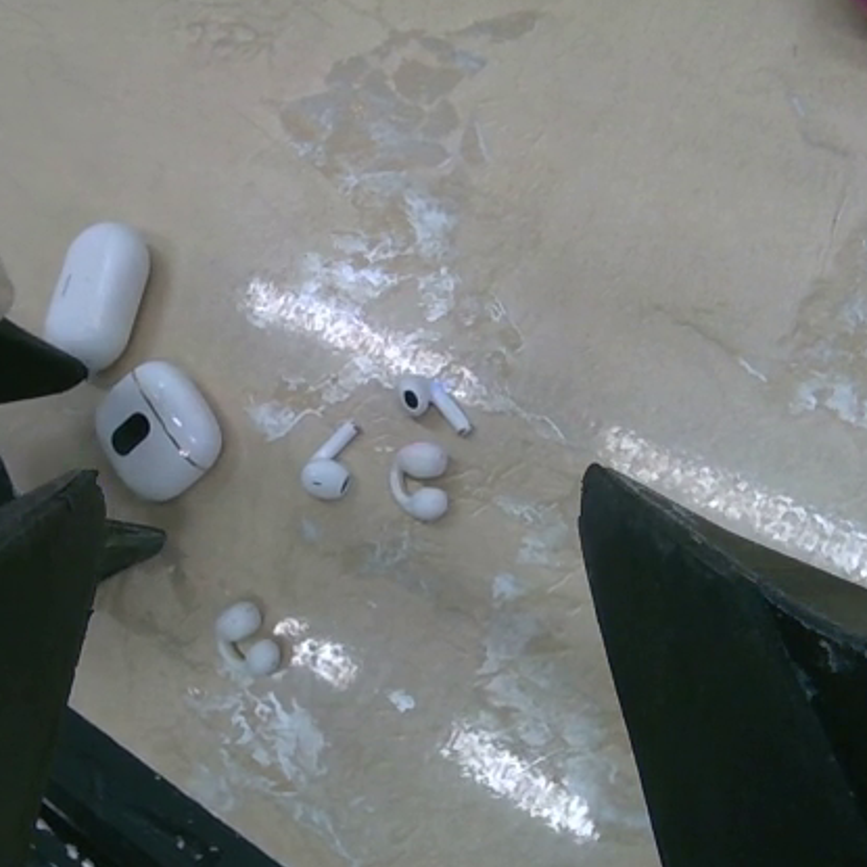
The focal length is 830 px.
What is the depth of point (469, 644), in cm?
28.5
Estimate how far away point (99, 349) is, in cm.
34.8
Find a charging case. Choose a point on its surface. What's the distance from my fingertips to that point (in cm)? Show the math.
Where the fingertips would meet: at (338, 485), depth: about 14.9 cm
Charging case: at (159, 435), depth: about 31.9 cm
Forward = object depth - fingertip depth = 31.9 - 14.9 = 17.0 cm
Right of the fingertips: about -7.1 cm
Down from the fingertips: about 0.1 cm
Straight-line distance = sqrt(forward^2 + right^2 + down^2) = sqrt(17.0^2 + (-7.1)^2 + 0.1^2) = 18.4 cm
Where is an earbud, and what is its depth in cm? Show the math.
Position in the image: (420, 458)
Opposite edges: (419, 443), (419, 519)
Size in pixels = 519 - 443 = 76 px
Actual size: about 2.7 cm
Distance = focal length * actual size / size in pixels = 830 * 2.7 / 76 = 29.5 cm
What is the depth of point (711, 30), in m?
0.31
